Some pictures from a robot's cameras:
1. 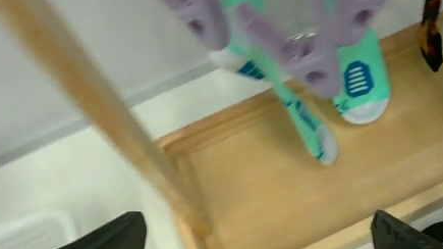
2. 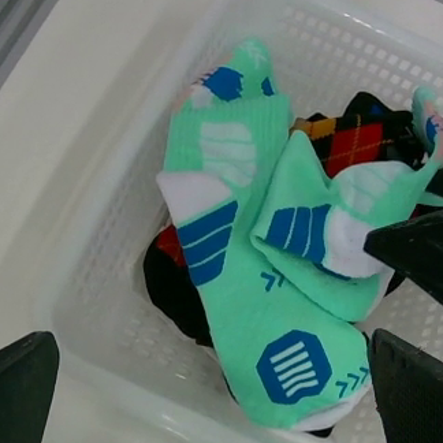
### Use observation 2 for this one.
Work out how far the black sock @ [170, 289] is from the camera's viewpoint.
362 mm

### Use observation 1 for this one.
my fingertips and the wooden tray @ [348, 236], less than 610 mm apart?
yes

